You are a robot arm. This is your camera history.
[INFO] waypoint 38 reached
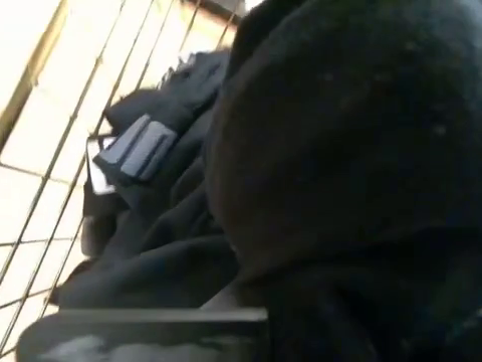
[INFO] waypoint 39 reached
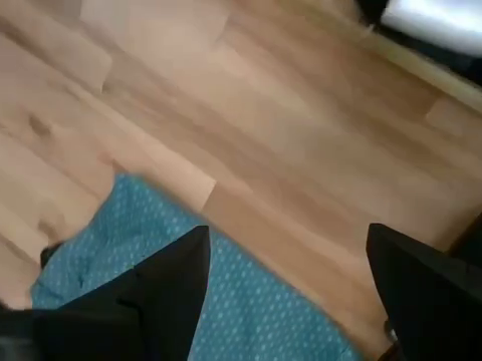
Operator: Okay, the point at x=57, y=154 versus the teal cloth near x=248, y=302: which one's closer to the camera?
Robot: the teal cloth near x=248, y=302
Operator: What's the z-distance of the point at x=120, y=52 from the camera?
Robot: 312mm
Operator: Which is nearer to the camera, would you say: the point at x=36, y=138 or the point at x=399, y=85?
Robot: the point at x=399, y=85
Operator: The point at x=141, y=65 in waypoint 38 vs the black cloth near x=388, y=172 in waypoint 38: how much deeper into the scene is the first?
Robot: 185mm
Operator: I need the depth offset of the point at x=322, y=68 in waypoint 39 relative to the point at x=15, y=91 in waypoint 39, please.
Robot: -127mm
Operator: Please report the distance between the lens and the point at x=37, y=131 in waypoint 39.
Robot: 370mm
